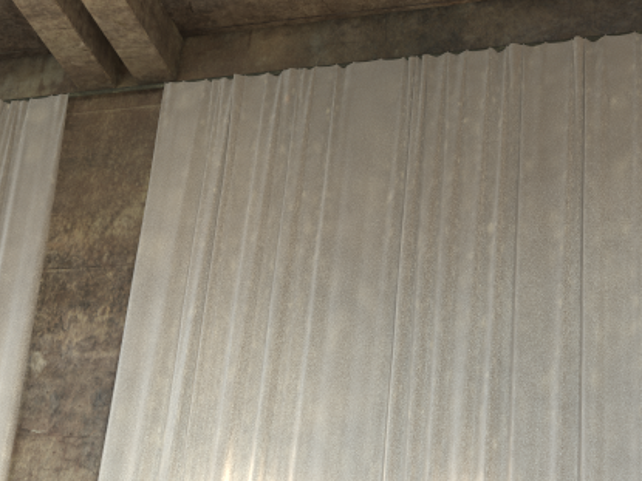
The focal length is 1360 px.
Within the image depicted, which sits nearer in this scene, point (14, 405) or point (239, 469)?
point (239, 469)

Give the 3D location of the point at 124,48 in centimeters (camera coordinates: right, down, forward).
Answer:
(-196, -192, 1353)

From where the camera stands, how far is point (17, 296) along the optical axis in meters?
13.0

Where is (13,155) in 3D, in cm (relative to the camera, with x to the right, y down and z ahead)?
(-320, -89, 1395)

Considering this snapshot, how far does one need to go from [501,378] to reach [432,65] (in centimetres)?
322

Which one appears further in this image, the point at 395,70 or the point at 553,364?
the point at 395,70

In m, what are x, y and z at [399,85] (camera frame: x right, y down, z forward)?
(0.72, -1.44, 12.97)

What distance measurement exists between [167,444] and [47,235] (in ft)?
9.12

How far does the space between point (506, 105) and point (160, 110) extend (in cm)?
353

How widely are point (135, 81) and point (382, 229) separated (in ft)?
11.4

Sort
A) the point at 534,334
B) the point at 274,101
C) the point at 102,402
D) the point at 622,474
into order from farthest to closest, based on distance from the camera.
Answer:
1. the point at 274,101
2. the point at 102,402
3. the point at 534,334
4. the point at 622,474

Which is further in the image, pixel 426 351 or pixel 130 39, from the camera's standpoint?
pixel 130 39

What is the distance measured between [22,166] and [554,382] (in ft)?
19.3

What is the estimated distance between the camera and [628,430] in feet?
35.6

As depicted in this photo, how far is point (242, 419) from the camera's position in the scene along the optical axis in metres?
11.8

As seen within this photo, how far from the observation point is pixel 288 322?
1213 centimetres

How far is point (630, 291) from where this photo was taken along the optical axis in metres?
11.4

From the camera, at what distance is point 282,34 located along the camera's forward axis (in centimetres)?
1388

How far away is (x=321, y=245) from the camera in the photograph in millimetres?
12375

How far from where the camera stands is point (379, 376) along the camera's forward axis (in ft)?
38.1

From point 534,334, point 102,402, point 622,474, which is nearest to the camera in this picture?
point 622,474

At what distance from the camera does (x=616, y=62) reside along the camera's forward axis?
1246 centimetres

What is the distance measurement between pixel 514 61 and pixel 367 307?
8.80 ft
